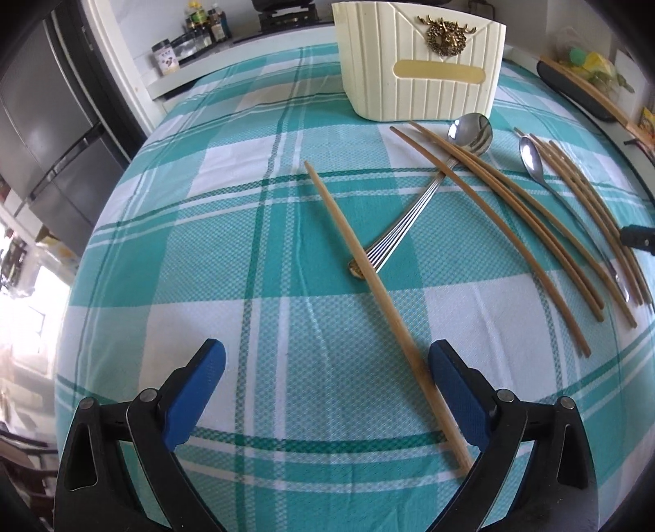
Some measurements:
Q: In this image, is the spot at pixel x=421, y=72 over 8 cm away from the camera?
A: Yes
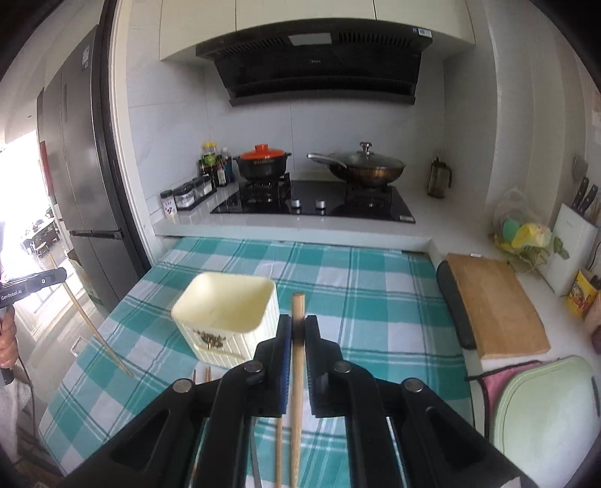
Q: In this image, is the spot at pixel x=358, y=143 over 50 cm away from the camera?
A: Yes
